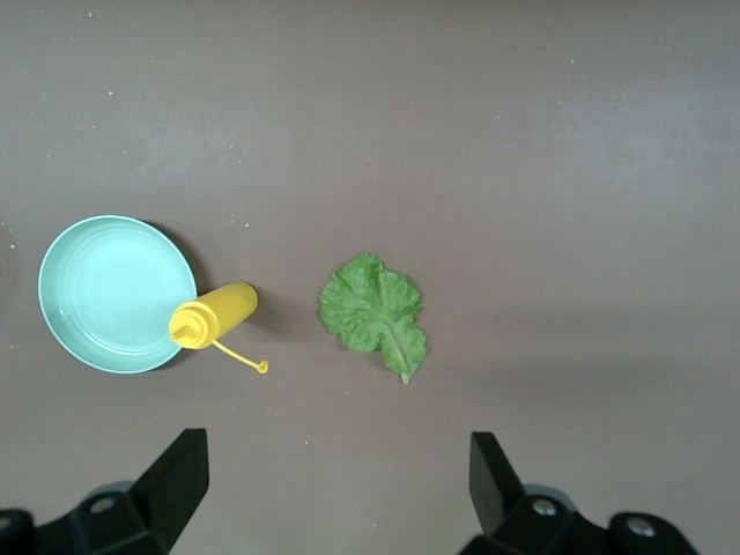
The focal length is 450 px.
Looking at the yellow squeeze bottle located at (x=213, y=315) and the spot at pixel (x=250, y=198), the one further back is the spot at pixel (x=250, y=198).
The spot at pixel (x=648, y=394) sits 56 centimetres from the camera.
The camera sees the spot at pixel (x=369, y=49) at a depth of 51 centimetres.
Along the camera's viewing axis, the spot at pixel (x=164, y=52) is 52 centimetres out.
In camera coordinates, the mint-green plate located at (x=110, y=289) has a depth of 57 centimetres.
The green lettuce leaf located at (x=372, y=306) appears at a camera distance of 55 centimetres.
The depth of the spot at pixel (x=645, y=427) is 57 centimetres.
